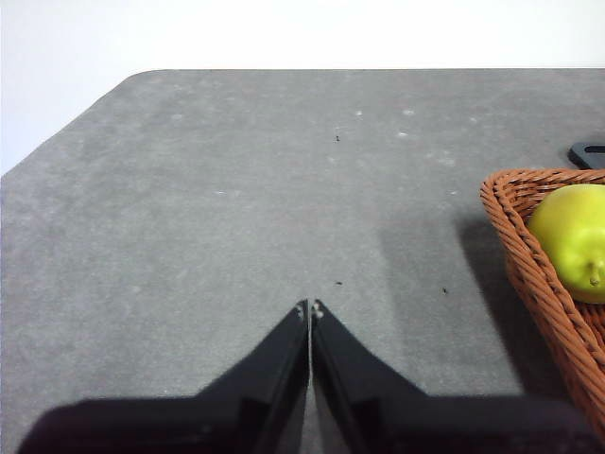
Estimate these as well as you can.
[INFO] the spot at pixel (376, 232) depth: 35.2 centimetres
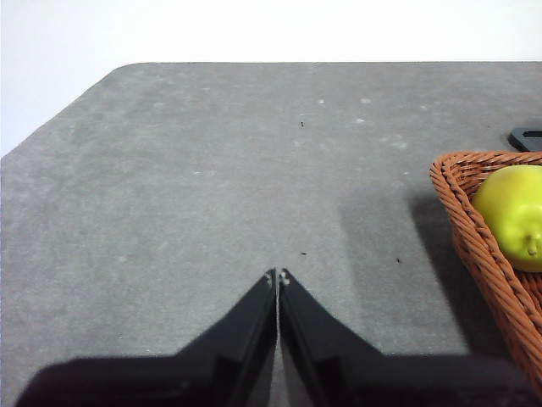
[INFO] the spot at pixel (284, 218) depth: 34.2 centimetres
